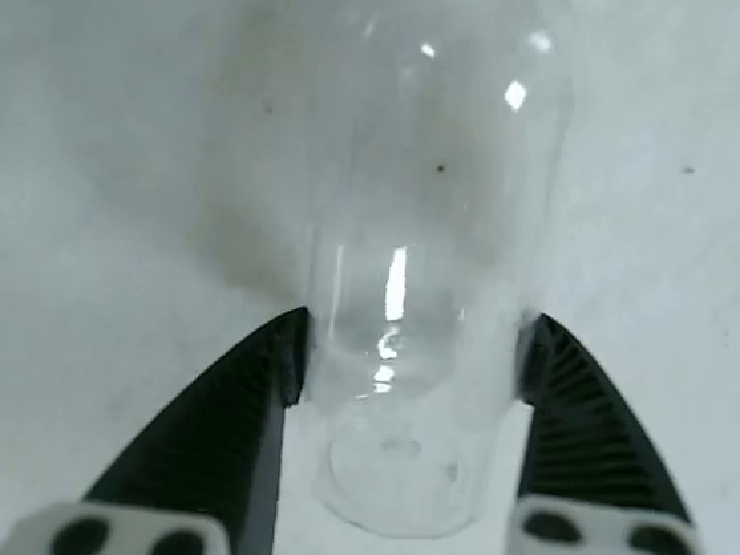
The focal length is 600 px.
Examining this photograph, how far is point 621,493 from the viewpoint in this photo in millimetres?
86

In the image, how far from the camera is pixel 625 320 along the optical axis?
0.520 feet

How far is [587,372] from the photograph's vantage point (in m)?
0.113

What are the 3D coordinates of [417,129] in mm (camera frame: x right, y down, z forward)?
(10, -32, 130)

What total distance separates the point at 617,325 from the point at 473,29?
0.282 feet

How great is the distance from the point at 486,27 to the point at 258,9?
0.153 ft

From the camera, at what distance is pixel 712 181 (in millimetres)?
146

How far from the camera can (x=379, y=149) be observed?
0.435ft

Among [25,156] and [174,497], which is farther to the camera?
[25,156]

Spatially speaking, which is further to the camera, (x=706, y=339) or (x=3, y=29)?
(x=706, y=339)

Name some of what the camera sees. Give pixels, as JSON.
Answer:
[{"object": "bare bottle", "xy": [435, 173]}]

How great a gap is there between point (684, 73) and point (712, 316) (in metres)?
0.066

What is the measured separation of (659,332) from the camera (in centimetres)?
16.1

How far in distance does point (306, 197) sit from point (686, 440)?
0.436 ft

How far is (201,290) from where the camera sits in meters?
0.143

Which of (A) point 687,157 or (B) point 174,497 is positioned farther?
(A) point 687,157

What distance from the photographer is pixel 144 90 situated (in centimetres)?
12.3

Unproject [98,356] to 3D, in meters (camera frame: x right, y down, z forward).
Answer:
(-0.065, 0.019, 0.146)
